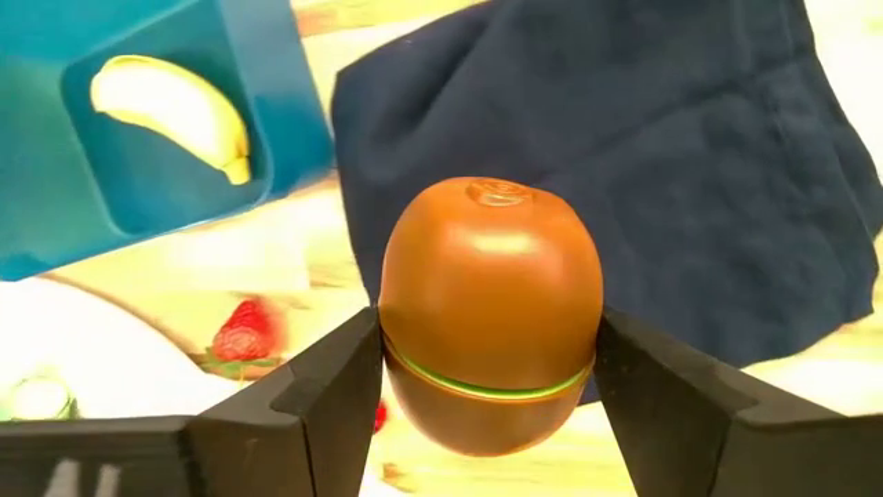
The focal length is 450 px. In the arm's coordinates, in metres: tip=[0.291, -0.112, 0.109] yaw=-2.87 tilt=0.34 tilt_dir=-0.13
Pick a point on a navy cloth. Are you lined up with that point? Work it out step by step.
Navy cloth: pixel (649, 105)
Going straight down, the gripper lands at: (494, 325)
Error right in the image: about 0.040 m
Error up in the image: about 0.058 m
Image right, in the arm's axes = (cos(yaw), sin(yaw)) = (cos(-2.87), sin(-2.87)) = (-0.963, -0.268)
Image up, in the arm's axes = (-sin(yaw), cos(yaw)) = (0.268, -0.963)
Move = error right * image right + error up * image up = 0.040 * (-0.963, -0.268) + 0.058 * (0.268, -0.963) = (-0.023, -0.067) m
New position = tip + move = (0.291, -0.112) + (-0.023, -0.067) = (0.268, -0.179) m
Length of the move = sqrt((-0.023)^2 + (-0.067)^2) = 0.071 m
Lined up (within 0.02 m)? 0.071 >= 0.02, so no
